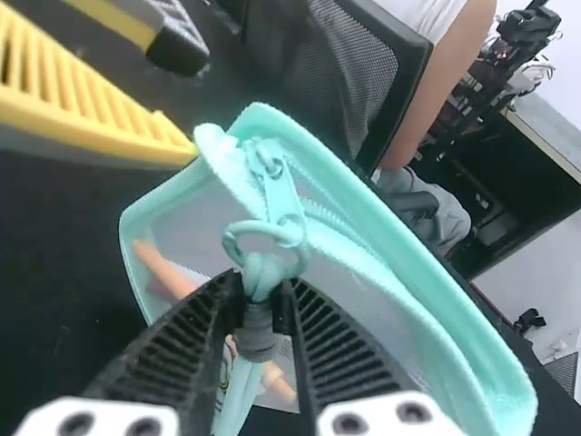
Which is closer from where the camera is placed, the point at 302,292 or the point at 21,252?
the point at 302,292

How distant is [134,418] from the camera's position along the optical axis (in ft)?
0.234

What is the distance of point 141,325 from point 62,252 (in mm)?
69

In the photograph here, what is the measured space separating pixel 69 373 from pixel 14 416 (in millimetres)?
31

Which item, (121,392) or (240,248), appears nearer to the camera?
(121,392)

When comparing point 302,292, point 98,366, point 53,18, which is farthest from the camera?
point 53,18

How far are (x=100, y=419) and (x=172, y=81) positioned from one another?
396 millimetres

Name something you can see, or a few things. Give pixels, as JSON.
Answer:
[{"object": "slim orange stick", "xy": [170, 273]}]

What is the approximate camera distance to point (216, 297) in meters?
0.111

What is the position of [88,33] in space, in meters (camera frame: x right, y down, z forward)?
(-0.197, -0.175, 0.387)

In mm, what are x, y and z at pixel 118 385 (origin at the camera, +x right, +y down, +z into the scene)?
(-35, 33, 80)

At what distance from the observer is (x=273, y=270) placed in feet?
0.401

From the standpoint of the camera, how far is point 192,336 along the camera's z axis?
95 millimetres

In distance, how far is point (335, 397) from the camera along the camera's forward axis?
0.272 feet

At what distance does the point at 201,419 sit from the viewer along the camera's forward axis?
0.283ft

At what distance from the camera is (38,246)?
0.842ft

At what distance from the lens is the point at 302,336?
0.099m
